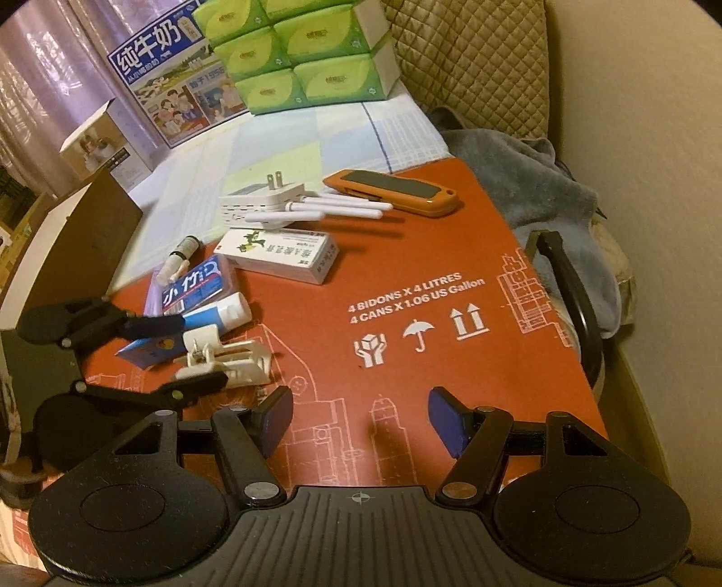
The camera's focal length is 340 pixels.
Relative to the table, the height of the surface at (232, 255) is 2.2 centimetres.
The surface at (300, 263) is 2.5 centimetres above the table.
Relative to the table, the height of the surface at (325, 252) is 1.7 centimetres.
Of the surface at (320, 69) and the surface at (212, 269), the surface at (212, 269) is lower.
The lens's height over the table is 22.2 centimetres.
